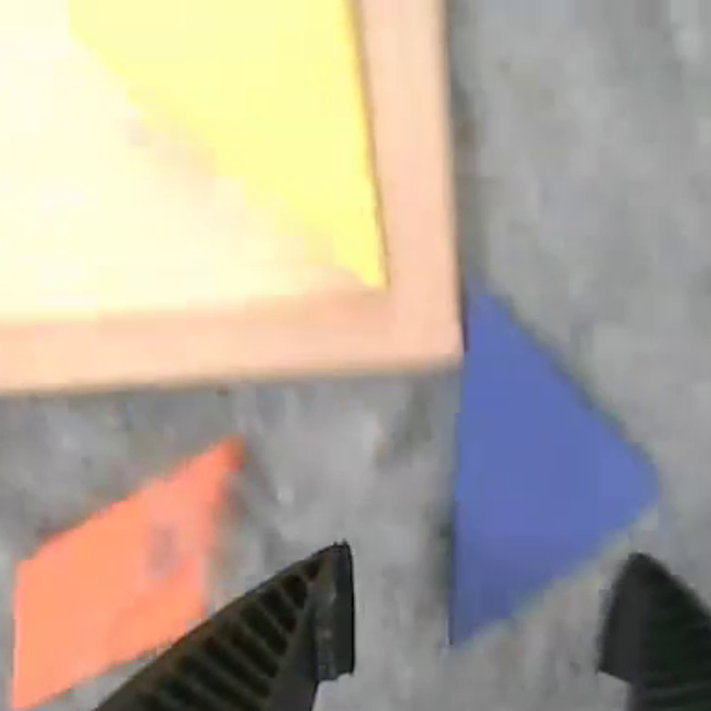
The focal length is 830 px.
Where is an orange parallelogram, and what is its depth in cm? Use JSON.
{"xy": [126, 571], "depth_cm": 14.5}
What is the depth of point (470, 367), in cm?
13.4
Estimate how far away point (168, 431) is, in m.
0.143
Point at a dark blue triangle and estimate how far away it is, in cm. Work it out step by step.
Pixel: (529, 470)
Edges: (456, 452), (647, 462)
Size in pixels = sqrt((647 - 456)^2 + (462 - 452)^2) = 191 px
Actual size ≈ 3.3 cm
Distance = focal length * actual size / size in pixels = 830 * 3.3 / 191 = 14.3 cm
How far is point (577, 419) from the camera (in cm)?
13.9
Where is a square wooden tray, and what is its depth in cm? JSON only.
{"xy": [172, 341], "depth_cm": 13.3}
